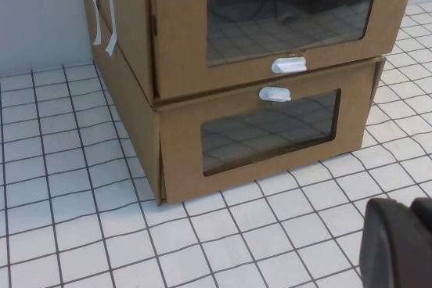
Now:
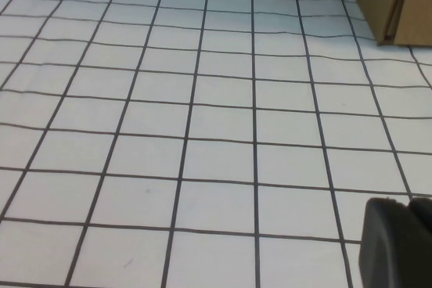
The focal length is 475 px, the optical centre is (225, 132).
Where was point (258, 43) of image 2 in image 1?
[60, 237]
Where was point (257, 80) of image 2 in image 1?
[64, 284]
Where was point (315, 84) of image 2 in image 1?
[113, 271]
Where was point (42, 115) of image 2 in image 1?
out of view
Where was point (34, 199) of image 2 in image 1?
out of view
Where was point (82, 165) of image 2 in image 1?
out of view
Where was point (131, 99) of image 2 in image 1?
out of view
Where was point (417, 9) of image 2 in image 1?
[177, 180]
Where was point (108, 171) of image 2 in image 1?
out of view
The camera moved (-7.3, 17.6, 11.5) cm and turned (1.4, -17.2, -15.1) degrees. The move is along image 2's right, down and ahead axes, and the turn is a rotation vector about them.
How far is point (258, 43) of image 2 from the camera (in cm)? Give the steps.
Same point in image 1: (60, 237)
Lens distortion: small
Without the rotation = (60, 237) rotated by (-1.4, 17.2, 15.1) degrees = (185, 216)
Disparity in y = 216 - 43 = 173 px
Pixels from centre = 216 - 132 = 84 px
Depth = (focal length × move down - pixels from centre × move ahead) / disparity = (475 × 17.6 - 84 × 11.5) / 173 = (8360 - 966) / 173 = 7394 / 173 = 42.7 cm
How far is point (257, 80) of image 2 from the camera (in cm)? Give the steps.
Same point in image 1: (64, 284)
Lens distortion: small
Without the rotation = (64, 284) rotated by (-1.4, 17.2, 15.1) degrees = (177, 260)
Disparity in y = 260 - 80 = 180 px
Pixels from centre = 260 - 132 = 128 px
Depth = (focal length × move down - pixels from centre × move ahead) / disparity = (475 × 17.6 - 128 × 11.5) / 180 = (8360 - 1472) / 180 = 6888 / 180 = 38.3 cm
